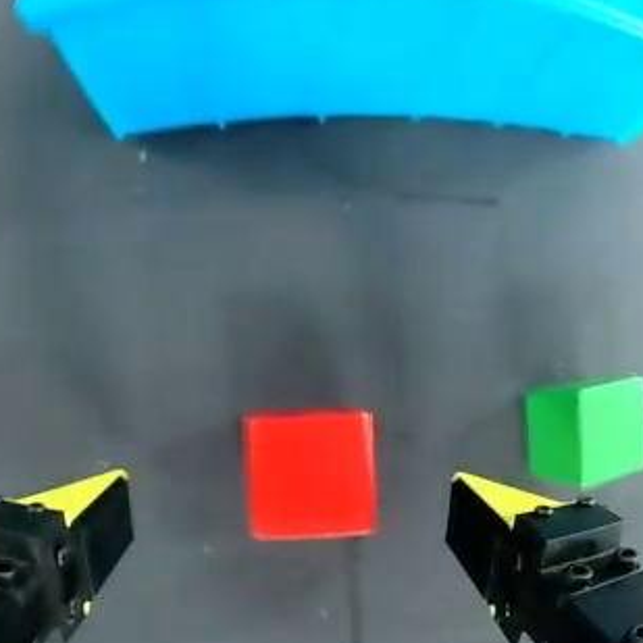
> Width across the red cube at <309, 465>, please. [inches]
approximately 1 inch
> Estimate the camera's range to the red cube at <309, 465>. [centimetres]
approximately 10 centimetres
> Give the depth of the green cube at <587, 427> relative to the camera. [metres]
approximately 0.10 metres
